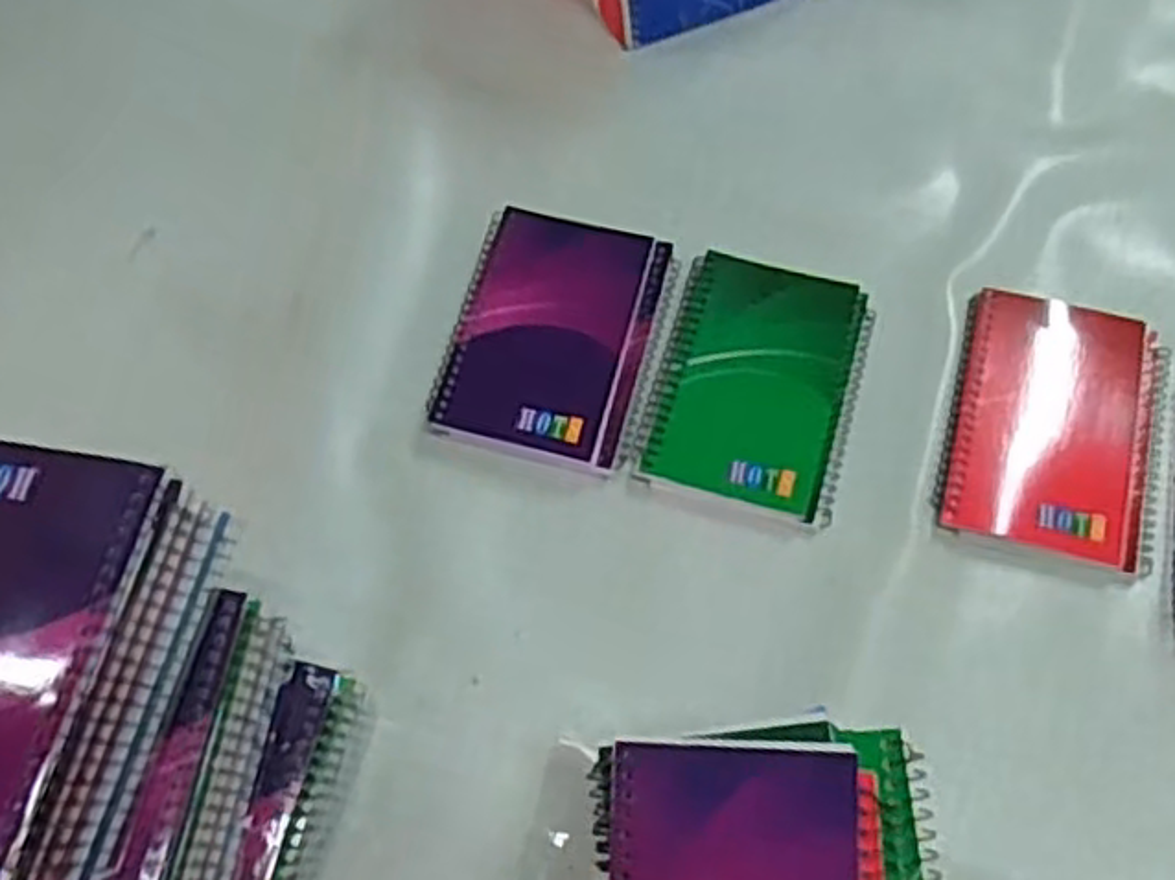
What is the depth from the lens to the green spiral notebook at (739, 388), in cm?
55.1
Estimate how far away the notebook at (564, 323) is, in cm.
56.5
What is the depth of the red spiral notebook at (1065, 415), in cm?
53.8
